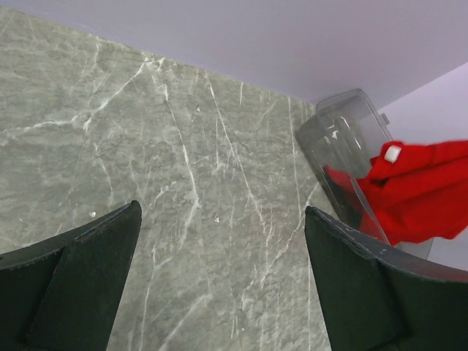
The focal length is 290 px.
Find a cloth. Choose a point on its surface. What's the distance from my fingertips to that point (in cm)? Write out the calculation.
Where the fingertips would meet: at (221, 211), depth ≈ 14.9 cm
Cloth: at (417, 193), depth ≈ 52.7 cm
Ahead = object depth - fingertip depth = 52.7 - 14.9 = 37.8 cm
Right of the fingertips ≈ 34.8 cm
Down from the fingertips ≈ 1.2 cm
Straight-line distance = √(ahead² + right² + down²) = √(37.8² + 34.8² + 1.2²) = 51.4 cm
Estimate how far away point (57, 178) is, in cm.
32.6
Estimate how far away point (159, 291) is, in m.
0.351
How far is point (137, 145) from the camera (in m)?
0.403
